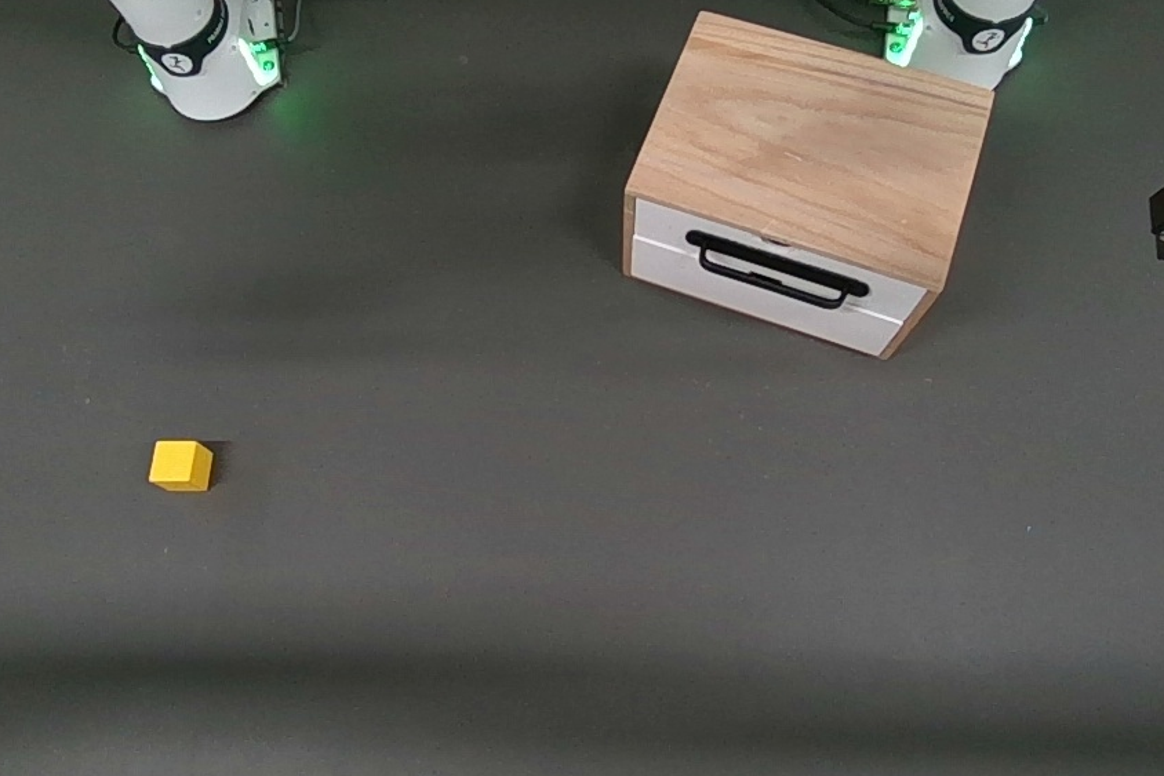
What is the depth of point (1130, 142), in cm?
119.4
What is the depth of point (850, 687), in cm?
97.3
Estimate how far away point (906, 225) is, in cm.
92.7
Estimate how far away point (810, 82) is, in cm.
99.4
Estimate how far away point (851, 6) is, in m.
1.281
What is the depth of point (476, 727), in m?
0.977
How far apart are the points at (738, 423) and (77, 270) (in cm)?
88.2
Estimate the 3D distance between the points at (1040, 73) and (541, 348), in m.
0.789
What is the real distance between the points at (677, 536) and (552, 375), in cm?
24.8
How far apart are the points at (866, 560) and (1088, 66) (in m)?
0.771
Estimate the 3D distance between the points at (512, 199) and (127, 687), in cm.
74.4
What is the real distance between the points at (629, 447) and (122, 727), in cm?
64.4
